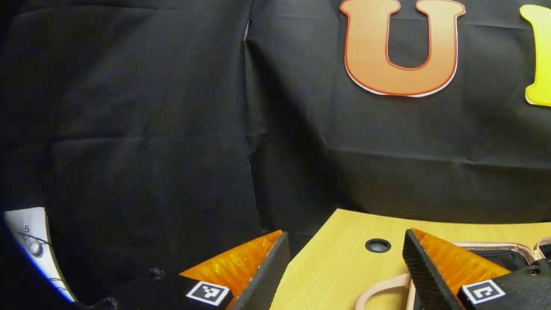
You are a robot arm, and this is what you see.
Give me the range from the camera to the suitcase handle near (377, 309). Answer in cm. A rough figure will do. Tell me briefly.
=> Around 25cm.
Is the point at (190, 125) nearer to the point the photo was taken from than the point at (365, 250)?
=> No
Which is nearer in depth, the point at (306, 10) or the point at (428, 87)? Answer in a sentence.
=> The point at (428, 87) is in front.
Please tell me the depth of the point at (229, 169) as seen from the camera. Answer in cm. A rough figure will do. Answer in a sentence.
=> I'd say 59cm.
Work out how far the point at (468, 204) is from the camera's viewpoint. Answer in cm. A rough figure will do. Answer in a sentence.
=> I'd estimate 40cm.
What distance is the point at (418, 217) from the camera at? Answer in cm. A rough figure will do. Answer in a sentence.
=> Its depth is about 48cm.
